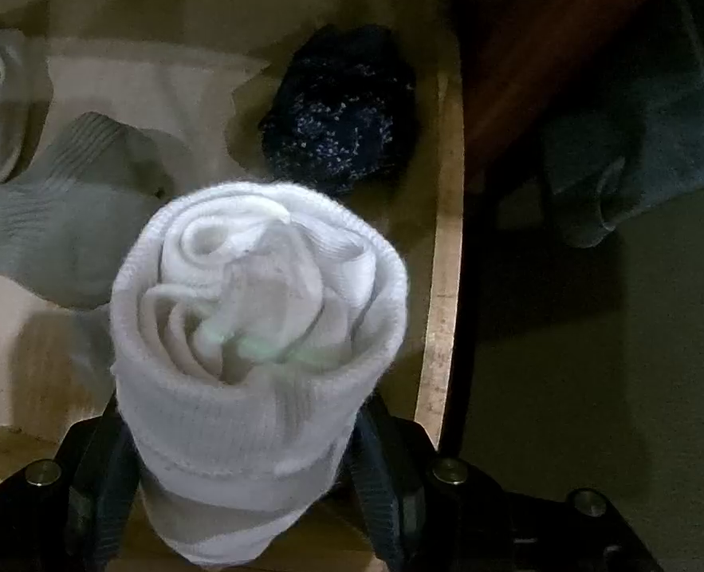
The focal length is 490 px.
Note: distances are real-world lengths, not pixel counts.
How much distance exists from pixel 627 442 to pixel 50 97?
33.6 centimetres

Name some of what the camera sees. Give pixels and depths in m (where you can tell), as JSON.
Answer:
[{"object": "white rolled garment", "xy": [257, 317], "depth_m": 0.078}, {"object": "grey-green towel", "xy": [687, 125]}, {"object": "grey roll", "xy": [73, 229], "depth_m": 0.166}, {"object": "dark blue roll", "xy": [340, 125], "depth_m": 0.180}]

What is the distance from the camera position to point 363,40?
213 millimetres

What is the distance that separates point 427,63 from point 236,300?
154 mm

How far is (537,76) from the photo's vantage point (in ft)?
0.517

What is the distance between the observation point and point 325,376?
0.076 meters

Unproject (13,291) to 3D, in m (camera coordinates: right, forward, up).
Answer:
(-0.159, 0.194, -0.005)

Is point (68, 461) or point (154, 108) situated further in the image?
point (154, 108)

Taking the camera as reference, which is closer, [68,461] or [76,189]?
[68,461]

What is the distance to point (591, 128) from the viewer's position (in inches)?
6.40

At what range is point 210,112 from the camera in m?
0.226

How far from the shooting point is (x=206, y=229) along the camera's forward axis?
82 mm

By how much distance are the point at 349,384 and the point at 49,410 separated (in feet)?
0.595

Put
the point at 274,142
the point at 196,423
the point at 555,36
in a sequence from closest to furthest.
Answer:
the point at 196,423 < the point at 555,36 < the point at 274,142

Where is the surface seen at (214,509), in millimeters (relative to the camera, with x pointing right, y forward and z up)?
(-26, 89, -46)

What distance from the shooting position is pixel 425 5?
195 mm

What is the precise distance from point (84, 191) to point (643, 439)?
0.858 feet

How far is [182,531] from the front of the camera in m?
0.095
